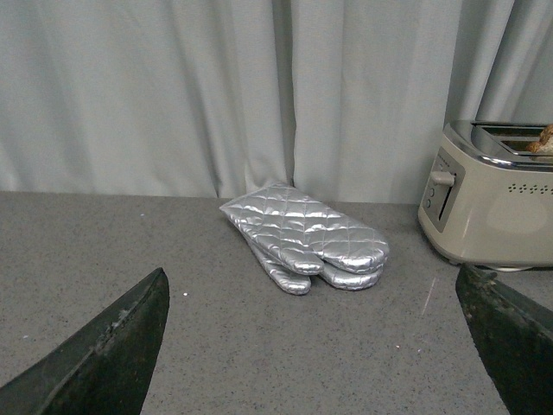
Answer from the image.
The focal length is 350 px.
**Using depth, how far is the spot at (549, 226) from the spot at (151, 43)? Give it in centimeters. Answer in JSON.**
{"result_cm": 63.4}

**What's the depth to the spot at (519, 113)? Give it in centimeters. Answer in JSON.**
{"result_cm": 61.4}

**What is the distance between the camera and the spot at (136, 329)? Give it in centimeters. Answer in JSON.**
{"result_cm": 7.8}

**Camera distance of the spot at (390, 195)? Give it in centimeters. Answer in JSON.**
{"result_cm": 68.3}

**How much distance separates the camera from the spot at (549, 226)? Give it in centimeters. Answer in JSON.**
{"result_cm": 46.4}

